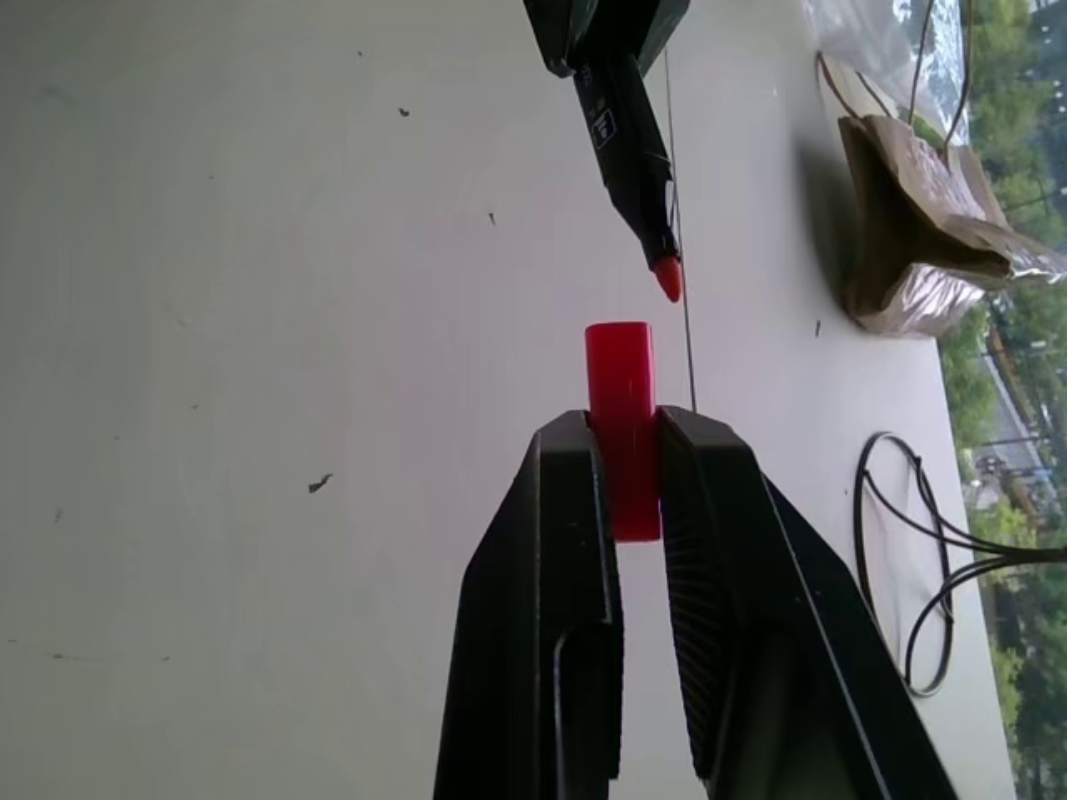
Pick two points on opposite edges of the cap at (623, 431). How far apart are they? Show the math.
True span ~ 3.4 cm
Edge pixels: (617, 323), (631, 542)
Apparent span = sqrt((631 - 617)**2 + (542 - 323)**2) = 219 px
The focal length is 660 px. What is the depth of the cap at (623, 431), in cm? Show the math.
Depth = focal length * true span / apparent span = 660 * 3.4 / 219 = 10.2 cm
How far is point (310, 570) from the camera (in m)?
0.158
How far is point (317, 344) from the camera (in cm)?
17.2
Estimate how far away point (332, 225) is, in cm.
18.2
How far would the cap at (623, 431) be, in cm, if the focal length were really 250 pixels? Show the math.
Depth = focal length * true span / apparent span = 250 * 3.4 / 219 = 3.9 cm
